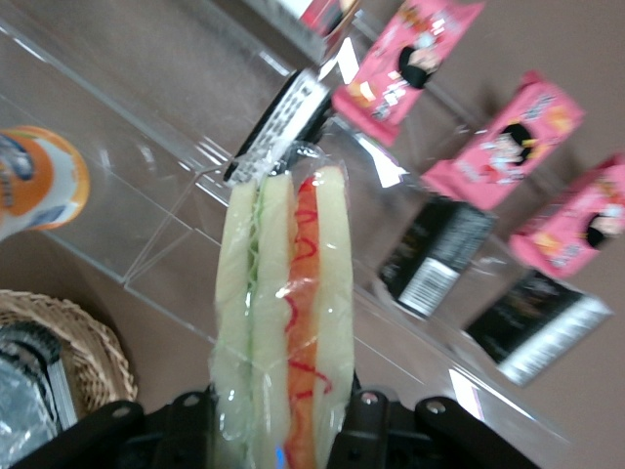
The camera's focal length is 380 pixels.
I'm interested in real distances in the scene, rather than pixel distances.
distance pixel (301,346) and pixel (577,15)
About 39.7 cm.
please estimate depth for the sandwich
About 11.5 cm.
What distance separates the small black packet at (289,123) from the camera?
About 20.2 cm.
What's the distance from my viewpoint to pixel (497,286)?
About 38.0 cm.
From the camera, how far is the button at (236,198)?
I don't see any button in this image.
